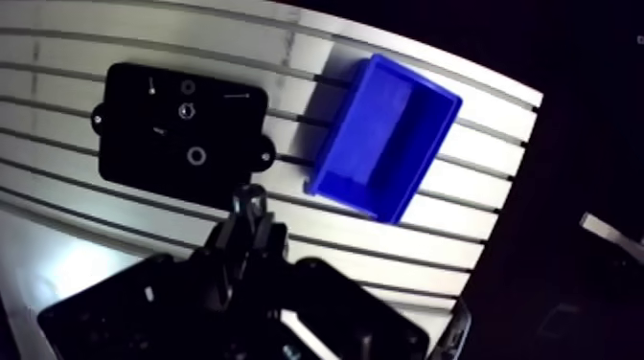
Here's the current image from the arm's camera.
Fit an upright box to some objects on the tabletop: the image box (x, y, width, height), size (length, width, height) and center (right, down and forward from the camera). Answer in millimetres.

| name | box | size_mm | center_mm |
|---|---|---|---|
| blue plastic bin | [306, 55, 156, 168] | [164, 108, 74] | [59, -43, 391] |

